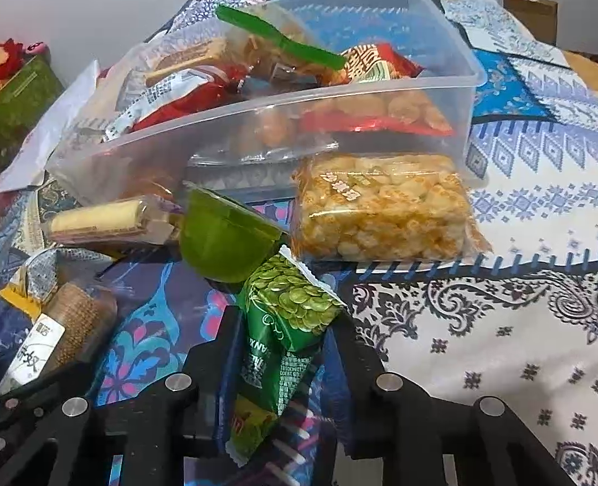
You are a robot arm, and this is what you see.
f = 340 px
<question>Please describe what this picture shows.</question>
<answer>The picture shows a black gripper at a green snack packet on patterned fabric, with other packaged snacks, a green bowl-like object and a clear container of packets nearby.</answer>
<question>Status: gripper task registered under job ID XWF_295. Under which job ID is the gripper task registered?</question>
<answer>The gripper task is registered under job ID XWF_295.</answer>
<question>Depth reading at the green pea snack packet at pixel (x=284, y=339)?</question>
<answer>approx. 4.2 inches</answer>
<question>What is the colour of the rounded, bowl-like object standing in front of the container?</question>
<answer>Green</answer>
<question>Measure the biscuit roll at pixel (x=68, y=328) to the green pea snack packet at pixel (x=284, y=339), straight line.</question>
<answer>approx. 4.6 inches</answer>
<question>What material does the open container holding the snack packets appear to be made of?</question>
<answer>The container appears to be made of clear plastic.</answer>
